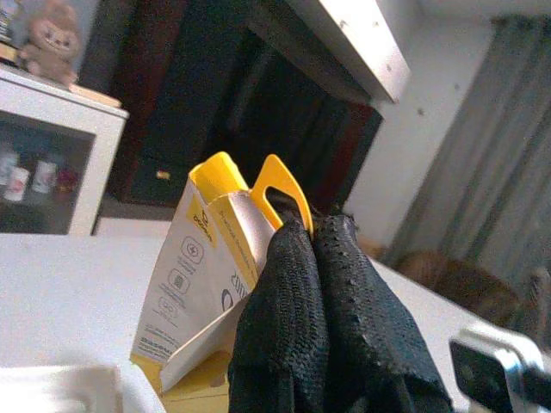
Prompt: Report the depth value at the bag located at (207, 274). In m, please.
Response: 0.149 meters.

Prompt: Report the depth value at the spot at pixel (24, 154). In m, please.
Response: 0.835 meters.

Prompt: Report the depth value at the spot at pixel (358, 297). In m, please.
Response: 0.062 meters.

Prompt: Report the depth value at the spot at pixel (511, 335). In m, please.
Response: 0.218 meters.

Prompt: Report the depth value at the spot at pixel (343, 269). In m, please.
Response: 0.069 meters.

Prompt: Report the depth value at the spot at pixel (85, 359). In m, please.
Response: 0.299 meters.

